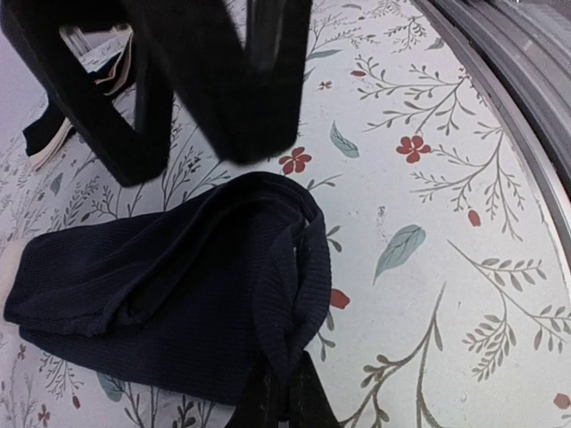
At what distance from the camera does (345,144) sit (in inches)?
6.24

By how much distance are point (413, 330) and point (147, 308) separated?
11.4 cm

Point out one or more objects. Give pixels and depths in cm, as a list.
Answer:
- black underwear (170, 295): 12.8 cm
- flower-printed bench (464, 178): 12.7 cm

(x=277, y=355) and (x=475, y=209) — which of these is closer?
(x=277, y=355)

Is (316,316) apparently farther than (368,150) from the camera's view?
No

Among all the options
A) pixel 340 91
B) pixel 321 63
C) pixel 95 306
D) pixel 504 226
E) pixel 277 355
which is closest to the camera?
pixel 277 355

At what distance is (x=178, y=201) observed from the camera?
0.557 ft

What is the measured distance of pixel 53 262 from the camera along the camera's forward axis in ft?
0.514

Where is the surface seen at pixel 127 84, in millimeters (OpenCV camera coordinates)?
(-183, -147, 305)

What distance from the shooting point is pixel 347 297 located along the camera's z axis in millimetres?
115

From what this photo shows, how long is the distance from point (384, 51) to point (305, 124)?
0.321ft

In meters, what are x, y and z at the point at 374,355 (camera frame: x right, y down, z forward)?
(0.033, 0.053, 0.099)

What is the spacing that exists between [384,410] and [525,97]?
0.210 meters

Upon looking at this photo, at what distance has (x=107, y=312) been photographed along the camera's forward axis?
4.93 inches

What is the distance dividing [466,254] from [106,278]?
172mm

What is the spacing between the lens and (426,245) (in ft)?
0.381

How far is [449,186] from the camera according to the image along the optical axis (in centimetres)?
12.7

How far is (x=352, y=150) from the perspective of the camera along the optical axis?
0.155m
